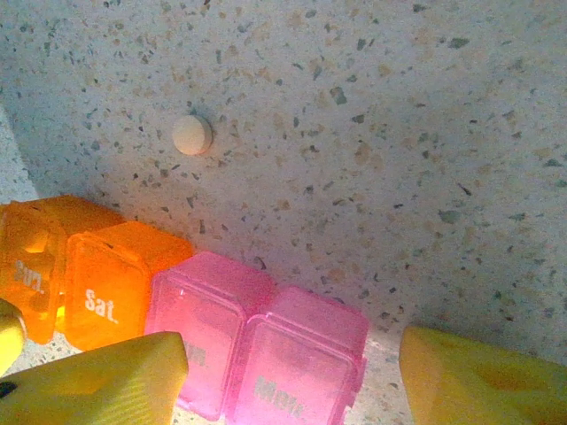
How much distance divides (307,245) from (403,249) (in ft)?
0.084

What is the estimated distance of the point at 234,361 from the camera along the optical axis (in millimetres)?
87

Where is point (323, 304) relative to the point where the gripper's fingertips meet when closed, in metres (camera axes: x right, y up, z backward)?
(0.009, 0.010, -0.003)

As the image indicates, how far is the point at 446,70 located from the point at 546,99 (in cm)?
2.1

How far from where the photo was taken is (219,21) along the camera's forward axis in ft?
0.306

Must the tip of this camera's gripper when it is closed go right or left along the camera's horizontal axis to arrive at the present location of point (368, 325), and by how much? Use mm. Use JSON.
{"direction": "right", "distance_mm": 22}

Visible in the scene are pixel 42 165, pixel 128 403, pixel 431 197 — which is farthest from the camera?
pixel 42 165

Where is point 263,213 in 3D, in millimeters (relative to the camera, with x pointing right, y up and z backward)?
(-6, 1, -101)

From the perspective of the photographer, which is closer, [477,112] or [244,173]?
[477,112]

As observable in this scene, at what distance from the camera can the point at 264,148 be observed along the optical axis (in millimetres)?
96

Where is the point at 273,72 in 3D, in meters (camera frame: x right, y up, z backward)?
(-0.003, 0.038, -0.091)

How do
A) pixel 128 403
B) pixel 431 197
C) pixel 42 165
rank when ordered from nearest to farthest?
pixel 128 403 → pixel 431 197 → pixel 42 165

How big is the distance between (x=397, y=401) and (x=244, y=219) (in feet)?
0.225

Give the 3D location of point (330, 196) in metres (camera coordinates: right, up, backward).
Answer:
(0.012, 0.005, -0.093)

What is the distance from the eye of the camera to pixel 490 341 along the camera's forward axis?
87 mm

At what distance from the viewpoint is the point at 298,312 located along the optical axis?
8.6 centimetres

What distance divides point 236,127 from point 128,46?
0.144 feet

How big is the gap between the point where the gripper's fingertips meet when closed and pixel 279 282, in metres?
0.018

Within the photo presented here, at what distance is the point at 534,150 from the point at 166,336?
0.094 m

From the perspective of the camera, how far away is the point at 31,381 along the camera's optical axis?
2.50 inches

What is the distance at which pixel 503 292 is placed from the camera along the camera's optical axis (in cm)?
8.3

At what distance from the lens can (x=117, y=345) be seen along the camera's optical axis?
7.9 centimetres

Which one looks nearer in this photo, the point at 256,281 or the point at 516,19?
the point at 516,19

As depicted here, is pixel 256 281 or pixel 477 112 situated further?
pixel 256 281

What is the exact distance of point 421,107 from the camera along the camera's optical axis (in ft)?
0.266

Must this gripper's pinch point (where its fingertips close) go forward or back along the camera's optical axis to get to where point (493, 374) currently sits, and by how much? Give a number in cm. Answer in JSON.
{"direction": "back", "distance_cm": 2.2}

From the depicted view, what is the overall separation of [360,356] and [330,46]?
0.074 m
